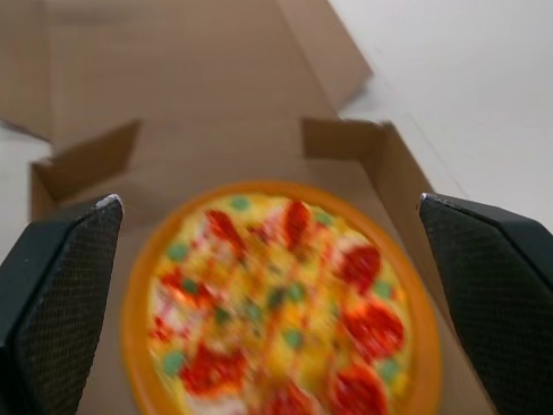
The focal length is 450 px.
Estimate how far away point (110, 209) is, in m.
0.097
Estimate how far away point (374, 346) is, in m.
0.218
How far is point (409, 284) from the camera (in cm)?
24.0
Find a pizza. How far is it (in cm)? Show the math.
Position in the image: (279, 323)
Edge pixels: (146, 314), (408, 314)
Size in pixels = 408 − 146 = 262 px
True size ≈ 13.2 cm
Distance from the camera = focal length × true size ÷ size in pixels = 450 × 13.2 ÷ 262 = 22.7 cm
